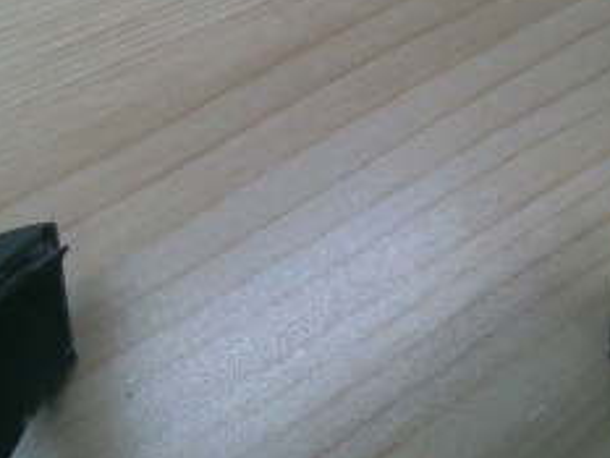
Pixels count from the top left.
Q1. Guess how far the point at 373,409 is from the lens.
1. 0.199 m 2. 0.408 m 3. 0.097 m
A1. 3.

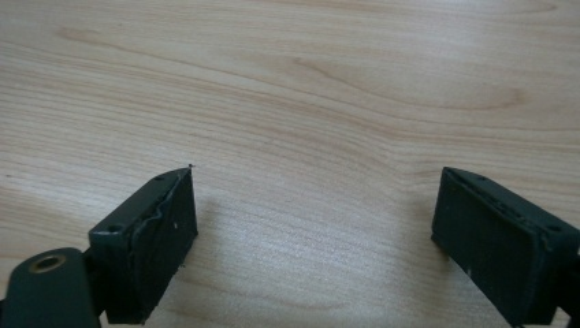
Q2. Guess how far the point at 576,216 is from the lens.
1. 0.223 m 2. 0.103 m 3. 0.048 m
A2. 2.

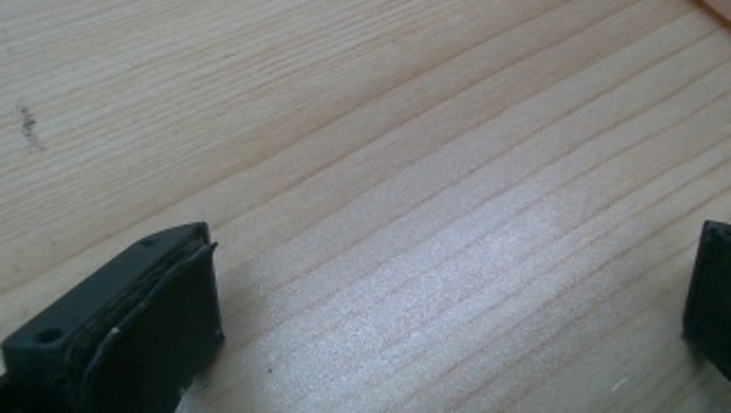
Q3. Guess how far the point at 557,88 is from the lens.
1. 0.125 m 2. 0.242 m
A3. 1.

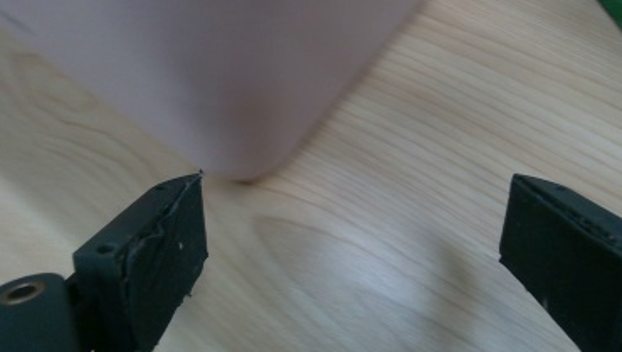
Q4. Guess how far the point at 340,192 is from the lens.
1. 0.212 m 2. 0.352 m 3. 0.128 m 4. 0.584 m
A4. 3.

